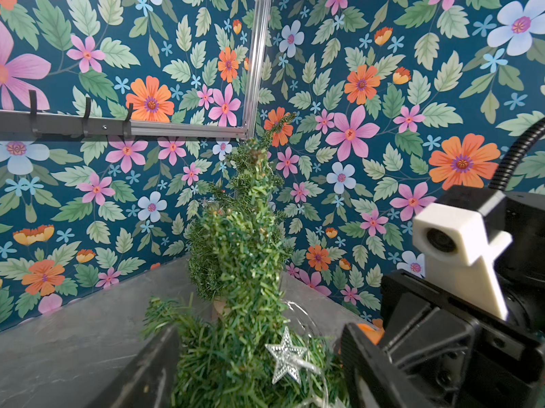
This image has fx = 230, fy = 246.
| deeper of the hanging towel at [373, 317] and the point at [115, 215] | Not in this picture. |
| the point at [386, 105] range from camera | 59.7 cm. |
| distance from camera to the grey marbled tabletop at [54, 339] | 44.9 cm. |
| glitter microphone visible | No. |
